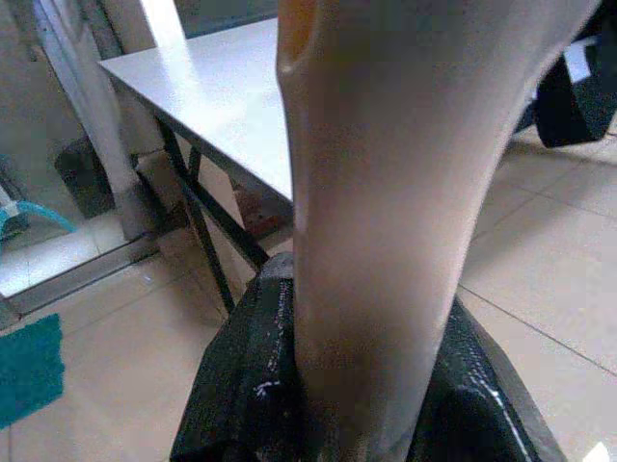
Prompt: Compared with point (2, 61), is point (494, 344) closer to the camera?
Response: Yep

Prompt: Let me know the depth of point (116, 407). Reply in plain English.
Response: Seen from the camera, point (116, 407) lies at a depth of 0.849 meters.

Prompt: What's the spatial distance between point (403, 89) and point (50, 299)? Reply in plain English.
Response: The Euclidean distance from point (403, 89) to point (50, 299) measures 1.373 meters.

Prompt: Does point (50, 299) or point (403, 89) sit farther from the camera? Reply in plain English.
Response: Of point (50, 299) and point (403, 89), the one with the larger depth is point (50, 299).

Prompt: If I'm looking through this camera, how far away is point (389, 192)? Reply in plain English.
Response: The distance from the camera to point (389, 192) is 0.054 meters.

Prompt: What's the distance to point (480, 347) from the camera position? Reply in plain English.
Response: The distance between the lens and point (480, 347) is 0.062 meters.

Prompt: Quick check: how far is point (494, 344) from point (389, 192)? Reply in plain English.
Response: A straight line from point (494, 344) to point (389, 192) would be 0.034 meters long.

